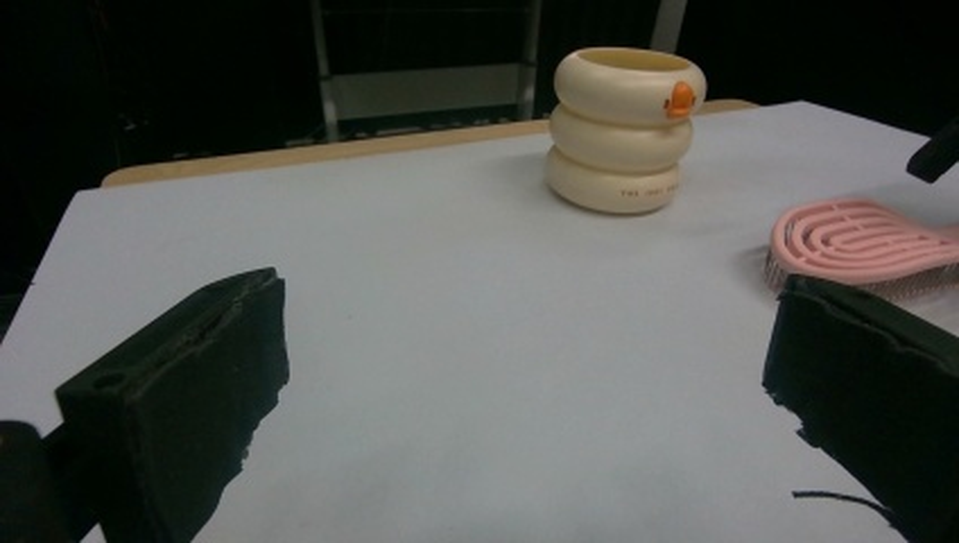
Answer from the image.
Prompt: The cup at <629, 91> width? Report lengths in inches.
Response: 4 inches

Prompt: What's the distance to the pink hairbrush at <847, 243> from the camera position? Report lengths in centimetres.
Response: 28 centimetres

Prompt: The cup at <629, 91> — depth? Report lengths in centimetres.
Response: 31 centimetres

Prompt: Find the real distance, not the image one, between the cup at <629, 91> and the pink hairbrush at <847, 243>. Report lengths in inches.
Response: 6 inches

